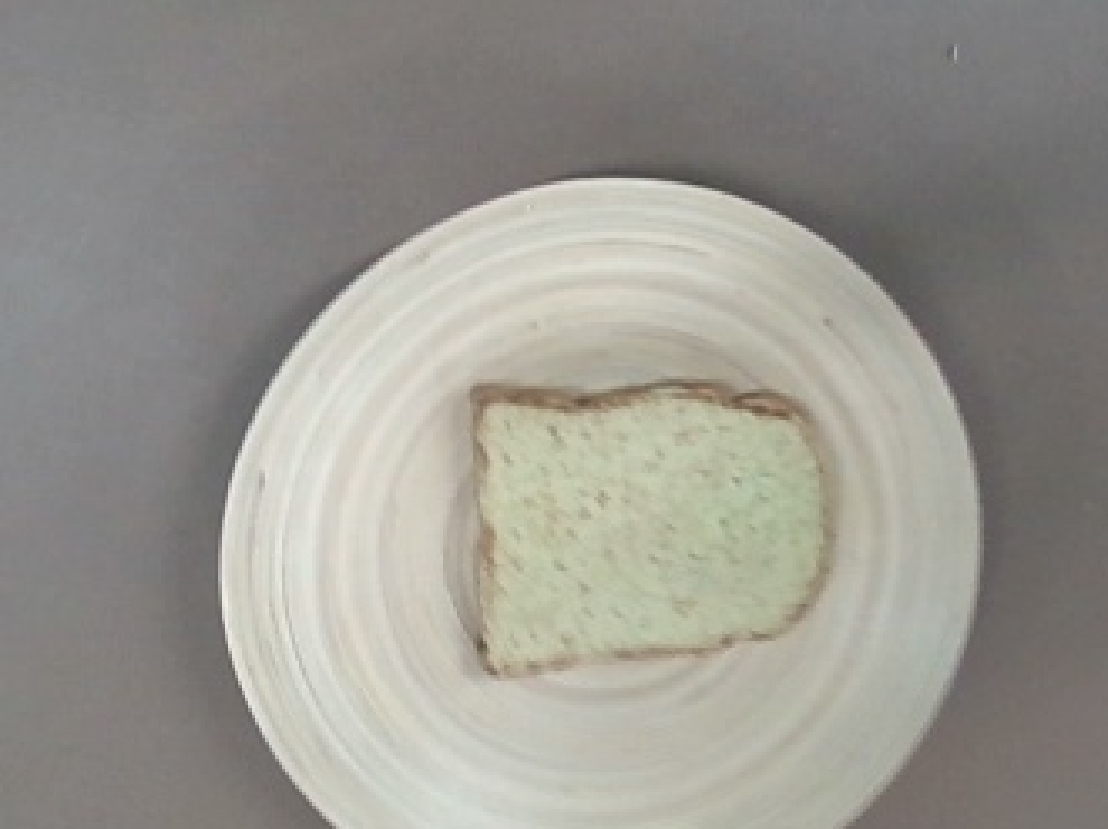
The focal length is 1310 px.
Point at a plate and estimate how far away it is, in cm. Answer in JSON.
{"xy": [626, 790], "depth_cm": 55.8}
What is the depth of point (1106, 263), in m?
0.56
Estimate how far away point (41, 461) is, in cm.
51.0
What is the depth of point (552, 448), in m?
0.51
